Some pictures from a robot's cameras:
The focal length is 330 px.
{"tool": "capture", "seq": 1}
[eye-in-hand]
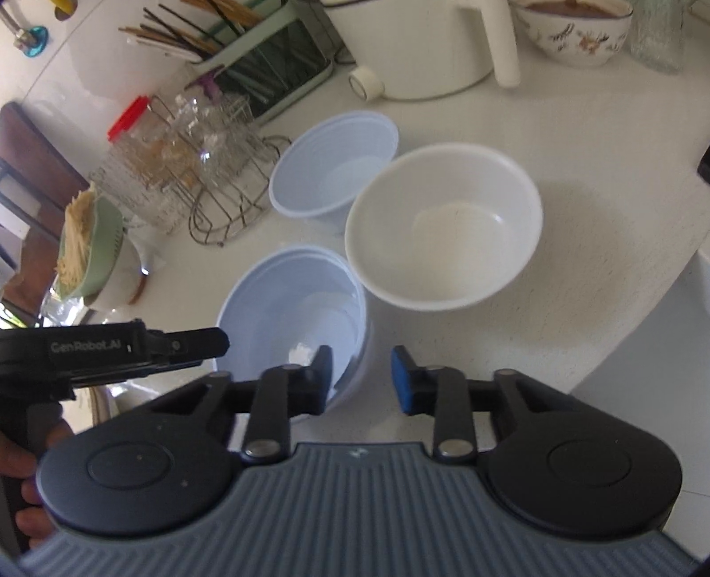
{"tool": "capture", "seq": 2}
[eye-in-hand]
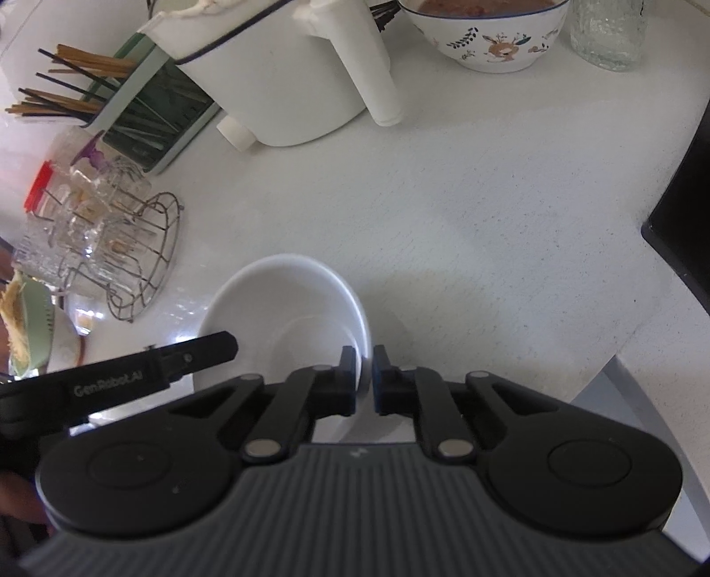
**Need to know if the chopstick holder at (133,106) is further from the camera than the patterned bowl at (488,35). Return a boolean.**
true

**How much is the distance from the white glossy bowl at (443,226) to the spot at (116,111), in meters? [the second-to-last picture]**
approx. 0.552 metres

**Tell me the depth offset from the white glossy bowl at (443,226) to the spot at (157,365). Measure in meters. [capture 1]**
approx. -0.102 metres

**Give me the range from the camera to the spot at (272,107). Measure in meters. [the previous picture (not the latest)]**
approx. 0.431 metres

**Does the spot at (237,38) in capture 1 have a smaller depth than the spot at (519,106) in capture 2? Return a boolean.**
false

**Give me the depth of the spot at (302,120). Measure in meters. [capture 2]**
approx. 0.254 metres

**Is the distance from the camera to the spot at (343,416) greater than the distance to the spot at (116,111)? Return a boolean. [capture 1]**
false

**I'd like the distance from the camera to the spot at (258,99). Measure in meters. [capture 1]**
approx. 0.414 metres

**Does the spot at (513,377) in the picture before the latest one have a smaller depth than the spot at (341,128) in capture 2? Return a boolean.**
true

